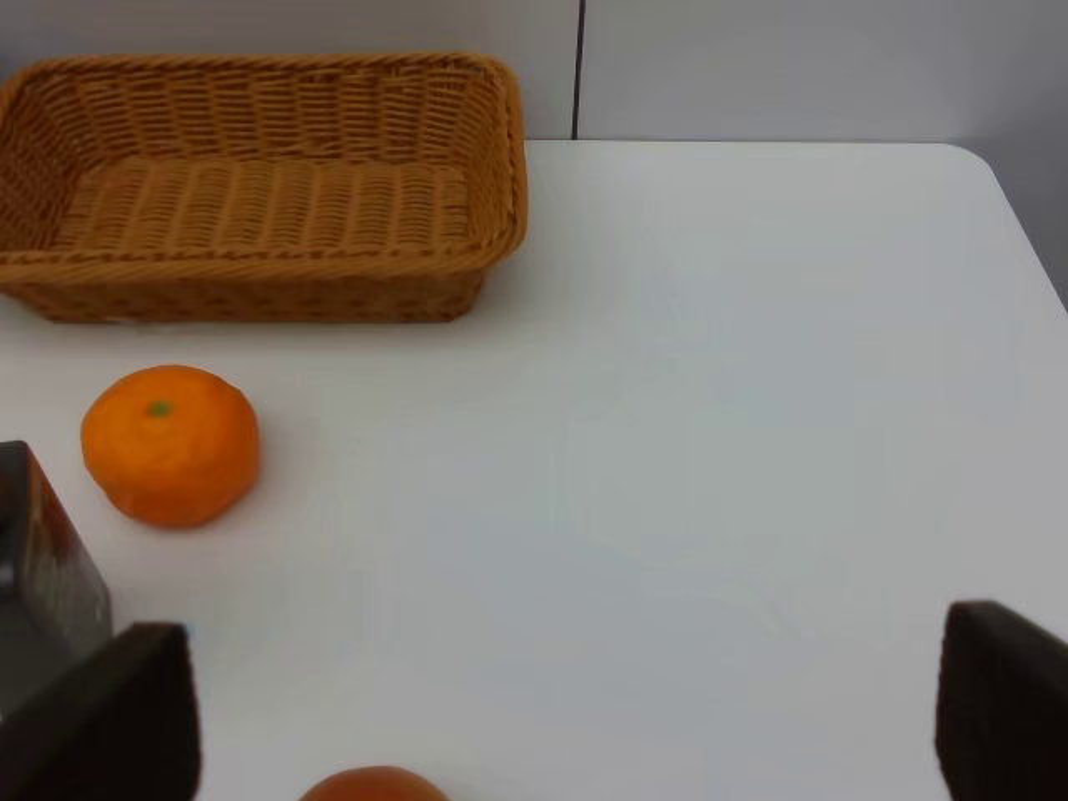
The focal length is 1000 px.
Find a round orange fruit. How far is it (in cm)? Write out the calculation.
Pixel: (172, 434)
Endpoints: (170, 366), (170, 526)
Apparent size = 526 - 366 = 160 px
Actual size ≈ 7.1 cm
Distance from the camera = focal length × actual size / apparent size = 1000 × 7.1 / 160 = 44.4 cm
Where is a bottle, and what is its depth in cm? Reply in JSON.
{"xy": [54, 591], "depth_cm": 35.4}
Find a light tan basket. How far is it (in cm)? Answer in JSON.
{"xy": [179, 187], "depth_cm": 60.4}
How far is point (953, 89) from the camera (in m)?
0.64
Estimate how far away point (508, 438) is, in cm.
49.8
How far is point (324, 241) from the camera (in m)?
0.58
